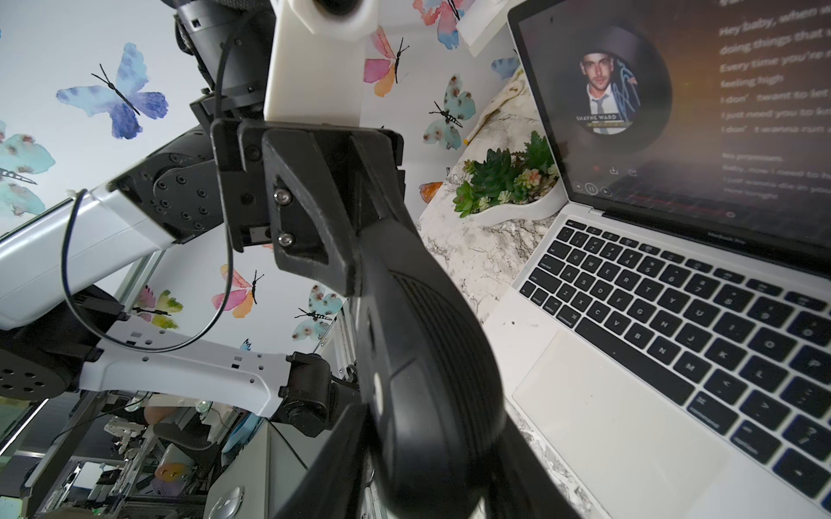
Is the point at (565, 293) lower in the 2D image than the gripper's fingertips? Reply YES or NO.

NO.

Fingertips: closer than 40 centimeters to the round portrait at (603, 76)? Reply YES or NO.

YES.

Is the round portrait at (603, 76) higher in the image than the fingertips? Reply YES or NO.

YES.

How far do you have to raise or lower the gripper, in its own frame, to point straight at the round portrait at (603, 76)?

Up: 10.5 centimeters.

